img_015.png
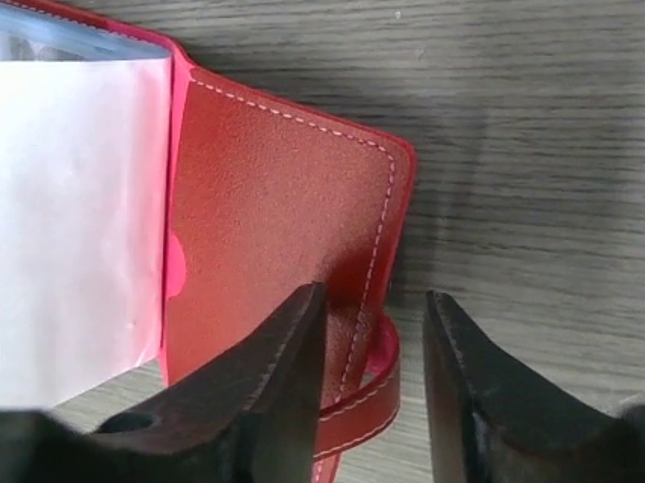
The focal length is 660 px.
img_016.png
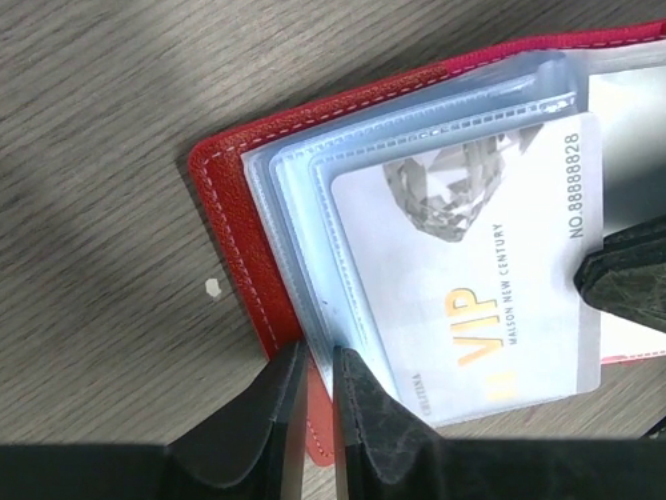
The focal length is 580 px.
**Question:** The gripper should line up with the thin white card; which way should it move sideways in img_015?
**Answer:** left

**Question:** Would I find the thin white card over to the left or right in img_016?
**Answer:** right

